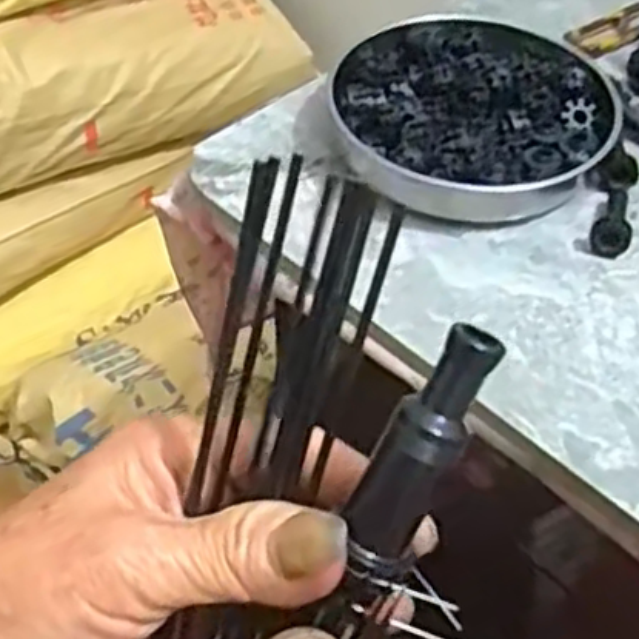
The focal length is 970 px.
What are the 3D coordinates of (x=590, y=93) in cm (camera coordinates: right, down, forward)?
(13.7, -11.4, 50.4)

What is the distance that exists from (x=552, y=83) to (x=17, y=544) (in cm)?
38.4

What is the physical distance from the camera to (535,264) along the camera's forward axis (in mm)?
451

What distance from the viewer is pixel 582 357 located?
414mm

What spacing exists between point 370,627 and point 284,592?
24mm

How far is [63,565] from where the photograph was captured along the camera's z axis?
0.224 m

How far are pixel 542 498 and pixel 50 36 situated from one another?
767 millimetres

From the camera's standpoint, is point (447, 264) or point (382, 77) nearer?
point (447, 264)

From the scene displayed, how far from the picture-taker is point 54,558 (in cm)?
22.6

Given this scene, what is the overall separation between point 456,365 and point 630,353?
224mm

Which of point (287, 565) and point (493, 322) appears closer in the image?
point (287, 565)

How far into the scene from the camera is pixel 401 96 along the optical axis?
0.500 m

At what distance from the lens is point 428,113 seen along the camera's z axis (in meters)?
0.494

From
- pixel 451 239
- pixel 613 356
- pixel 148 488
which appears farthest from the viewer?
pixel 451 239

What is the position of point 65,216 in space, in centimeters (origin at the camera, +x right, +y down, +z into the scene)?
(-32.1, -13.0, 121.7)

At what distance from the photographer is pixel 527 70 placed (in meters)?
0.517

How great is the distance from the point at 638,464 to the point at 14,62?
3.010ft

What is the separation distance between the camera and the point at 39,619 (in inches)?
8.72

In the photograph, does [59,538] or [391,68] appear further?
[391,68]

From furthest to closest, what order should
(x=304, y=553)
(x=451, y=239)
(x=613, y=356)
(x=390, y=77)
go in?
(x=390, y=77) → (x=451, y=239) → (x=613, y=356) → (x=304, y=553)

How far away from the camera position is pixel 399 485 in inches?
8.78

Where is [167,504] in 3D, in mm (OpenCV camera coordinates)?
(-39, 48, 245)
